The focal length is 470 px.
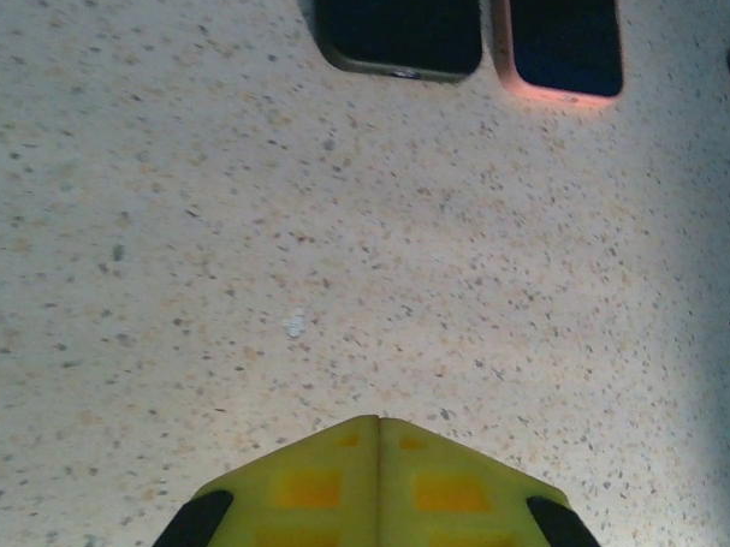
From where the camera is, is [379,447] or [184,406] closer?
[379,447]

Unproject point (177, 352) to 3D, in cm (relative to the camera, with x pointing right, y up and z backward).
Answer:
(-6.3, -2.7, -15.7)

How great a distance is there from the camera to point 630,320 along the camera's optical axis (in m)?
0.236

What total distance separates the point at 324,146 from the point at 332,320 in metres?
0.068

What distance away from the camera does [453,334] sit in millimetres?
197

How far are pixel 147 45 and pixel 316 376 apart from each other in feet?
0.433

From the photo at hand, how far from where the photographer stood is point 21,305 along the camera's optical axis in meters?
0.143

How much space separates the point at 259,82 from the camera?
0.578 ft

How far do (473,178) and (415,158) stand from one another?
0.029 meters

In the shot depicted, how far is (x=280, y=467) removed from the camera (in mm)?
71

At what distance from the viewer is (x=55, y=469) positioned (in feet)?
0.466

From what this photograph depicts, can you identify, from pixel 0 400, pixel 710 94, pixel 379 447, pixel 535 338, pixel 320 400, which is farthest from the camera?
pixel 710 94

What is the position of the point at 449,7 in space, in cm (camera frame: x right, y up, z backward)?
(3.6, 11.4, -19.9)

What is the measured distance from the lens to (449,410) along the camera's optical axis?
19.3cm

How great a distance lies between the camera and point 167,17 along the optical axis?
0.166m

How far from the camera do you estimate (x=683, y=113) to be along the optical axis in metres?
0.266

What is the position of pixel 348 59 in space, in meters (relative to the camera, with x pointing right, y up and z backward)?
(-0.007, 0.084, -0.182)

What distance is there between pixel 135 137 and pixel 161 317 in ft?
0.203

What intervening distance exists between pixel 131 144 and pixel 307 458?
0.431ft

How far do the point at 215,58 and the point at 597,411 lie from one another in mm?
227

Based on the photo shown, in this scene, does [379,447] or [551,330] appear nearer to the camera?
[379,447]

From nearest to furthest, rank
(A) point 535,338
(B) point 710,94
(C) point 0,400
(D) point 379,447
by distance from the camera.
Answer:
(D) point 379,447, (C) point 0,400, (A) point 535,338, (B) point 710,94

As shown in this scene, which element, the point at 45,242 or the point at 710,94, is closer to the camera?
the point at 45,242
